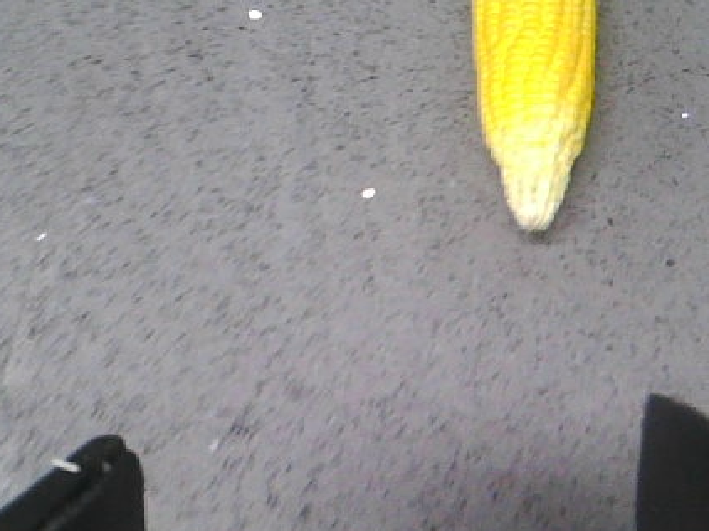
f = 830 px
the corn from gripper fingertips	22.6 cm
